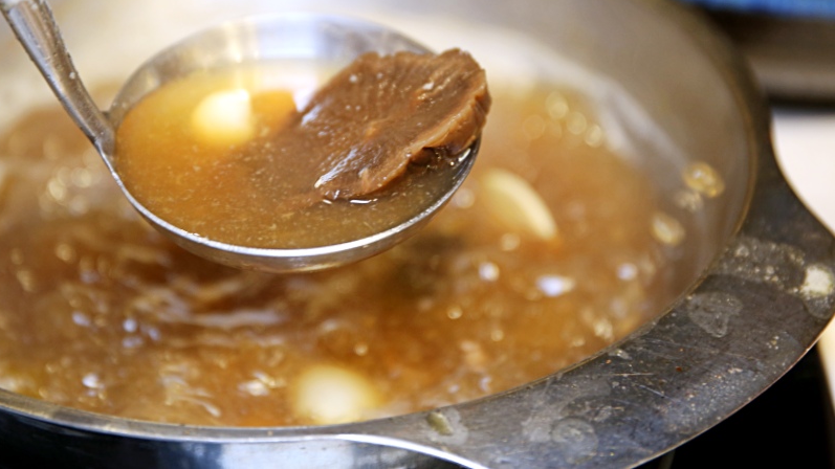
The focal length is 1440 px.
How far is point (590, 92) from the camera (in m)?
0.438
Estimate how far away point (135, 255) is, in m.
0.380
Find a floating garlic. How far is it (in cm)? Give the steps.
Pixel: (332, 395)
Endpoints: (293, 394), (378, 399)
Size in pixels = sqrt((378 - 293)^2 + (399 - 394)^2) = 85 px
Actual size: about 2.0 cm
Depth = focal length * actual size / size in pixels = 1440 * 2.0 / 85 = 33.9 cm
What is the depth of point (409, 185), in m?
0.330
